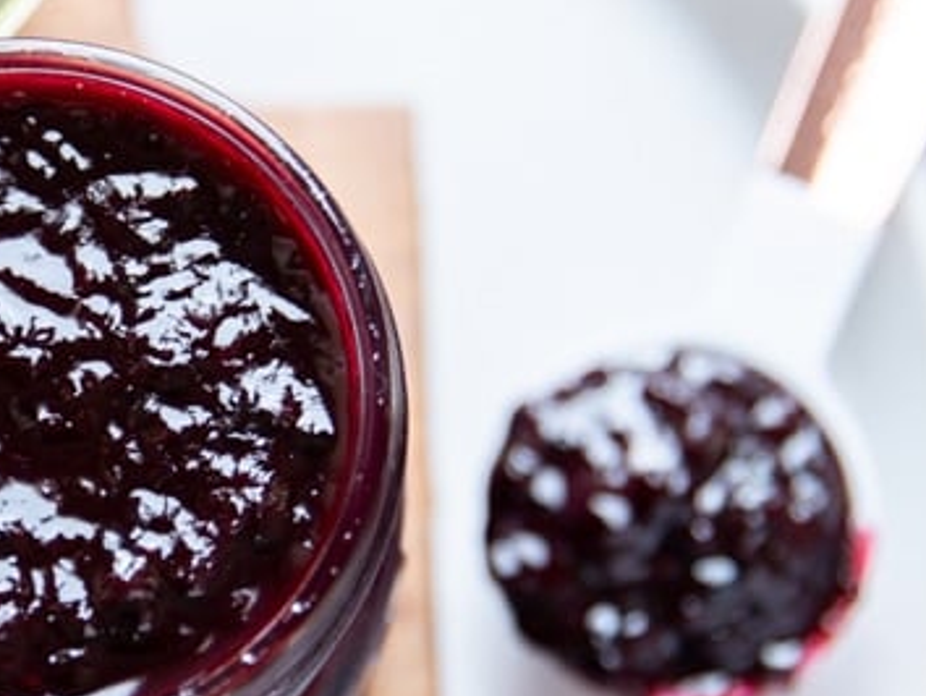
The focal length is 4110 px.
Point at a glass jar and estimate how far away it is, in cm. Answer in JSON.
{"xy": [11, 464], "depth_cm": 36.9}
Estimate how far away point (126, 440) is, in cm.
36.9
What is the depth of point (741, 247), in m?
0.430
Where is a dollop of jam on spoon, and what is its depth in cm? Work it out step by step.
Pixel: (673, 532)
Endpoints: (506, 440), (840, 621)
Apparent size = sqrt((840 - 506)^2 + (621 - 440)^2) = 380 px
Real size ≈ 3.8 cm
Depth = focal length * real size / apparent size = 4110 * 3.8 / 380 = 41.1 cm
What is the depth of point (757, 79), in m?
0.434
